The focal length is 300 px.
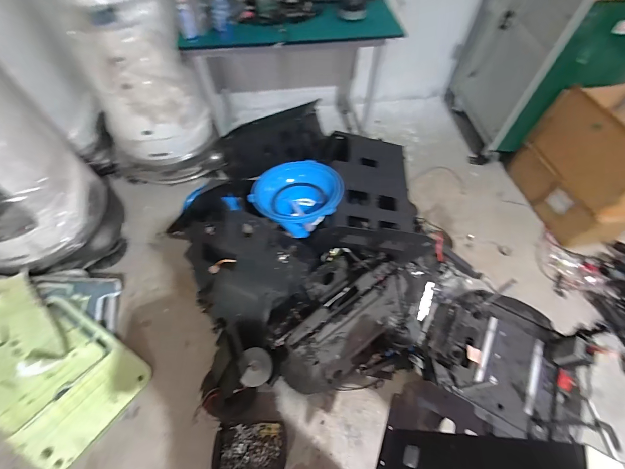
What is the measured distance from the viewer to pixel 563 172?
4.902ft

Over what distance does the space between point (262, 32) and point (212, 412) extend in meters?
1.559

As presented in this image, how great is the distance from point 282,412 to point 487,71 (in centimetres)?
199.3

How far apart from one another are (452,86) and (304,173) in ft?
5.075

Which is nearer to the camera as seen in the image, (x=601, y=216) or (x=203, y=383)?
(x=203, y=383)

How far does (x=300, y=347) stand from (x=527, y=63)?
1648 mm

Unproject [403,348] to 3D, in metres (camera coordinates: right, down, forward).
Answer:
(0.384, 0.482, 1.257)

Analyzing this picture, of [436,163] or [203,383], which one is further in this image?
[436,163]

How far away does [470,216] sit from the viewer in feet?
5.686

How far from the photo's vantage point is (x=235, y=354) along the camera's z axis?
1055 millimetres

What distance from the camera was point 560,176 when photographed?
148.8 cm

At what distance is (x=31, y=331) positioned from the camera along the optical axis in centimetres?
113.3

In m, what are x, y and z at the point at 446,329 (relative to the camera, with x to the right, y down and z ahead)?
(0.557, 0.394, 1.234)

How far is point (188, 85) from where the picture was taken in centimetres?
150.6

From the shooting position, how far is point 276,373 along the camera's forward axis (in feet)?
3.704

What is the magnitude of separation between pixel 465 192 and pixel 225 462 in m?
1.756

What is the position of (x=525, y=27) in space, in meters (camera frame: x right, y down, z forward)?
(0.987, -0.957, 1.372)

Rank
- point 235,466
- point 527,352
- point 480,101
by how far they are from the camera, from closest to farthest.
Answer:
point 235,466 < point 527,352 < point 480,101

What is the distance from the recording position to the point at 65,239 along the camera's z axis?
4.381 ft

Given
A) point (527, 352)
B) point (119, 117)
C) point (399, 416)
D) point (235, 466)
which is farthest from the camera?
point (119, 117)

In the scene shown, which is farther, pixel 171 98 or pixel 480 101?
pixel 480 101

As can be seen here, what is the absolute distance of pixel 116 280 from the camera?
131.7 centimetres

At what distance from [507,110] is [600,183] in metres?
0.565
